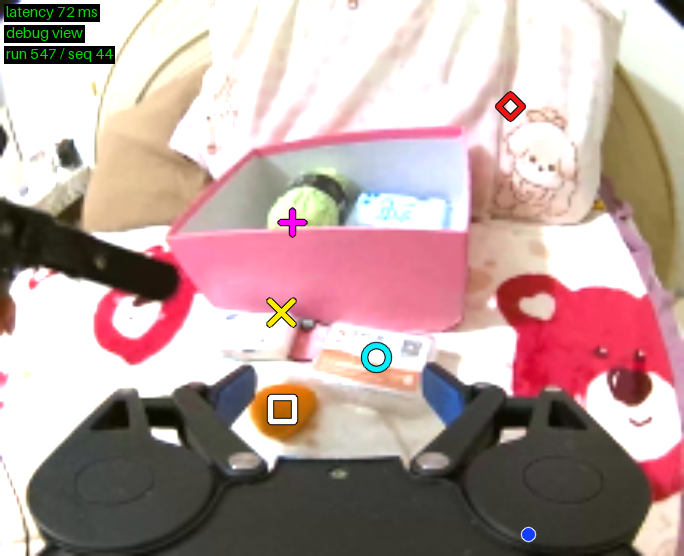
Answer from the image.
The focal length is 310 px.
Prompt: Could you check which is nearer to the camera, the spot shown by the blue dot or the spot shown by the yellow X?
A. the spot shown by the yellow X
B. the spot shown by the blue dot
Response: B. the spot shown by the blue dot

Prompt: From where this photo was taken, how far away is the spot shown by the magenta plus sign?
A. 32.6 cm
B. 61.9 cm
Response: A. 32.6 cm

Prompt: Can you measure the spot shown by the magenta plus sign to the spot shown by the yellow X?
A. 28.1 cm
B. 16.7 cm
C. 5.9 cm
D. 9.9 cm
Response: D. 9.9 cm

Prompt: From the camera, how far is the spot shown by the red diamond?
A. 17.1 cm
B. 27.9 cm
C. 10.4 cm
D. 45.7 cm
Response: B. 27.9 cm

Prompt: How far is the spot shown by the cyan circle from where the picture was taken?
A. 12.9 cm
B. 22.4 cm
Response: B. 22.4 cm

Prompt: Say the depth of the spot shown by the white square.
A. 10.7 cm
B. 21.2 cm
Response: B. 21.2 cm

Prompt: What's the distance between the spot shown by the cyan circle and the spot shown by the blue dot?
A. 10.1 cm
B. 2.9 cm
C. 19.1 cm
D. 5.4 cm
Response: C. 19.1 cm

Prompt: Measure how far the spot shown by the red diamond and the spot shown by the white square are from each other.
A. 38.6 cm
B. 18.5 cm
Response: A. 38.6 cm

